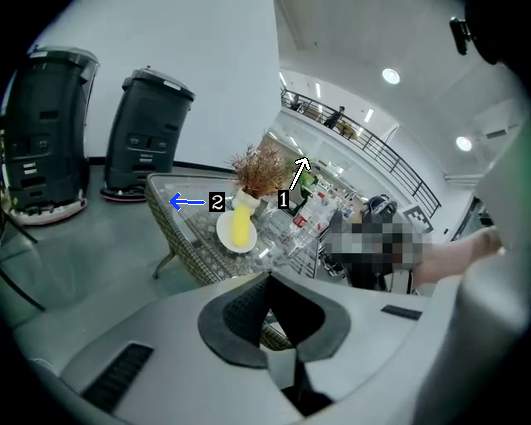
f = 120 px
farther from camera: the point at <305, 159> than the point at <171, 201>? yep
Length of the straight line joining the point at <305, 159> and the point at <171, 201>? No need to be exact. 62cm
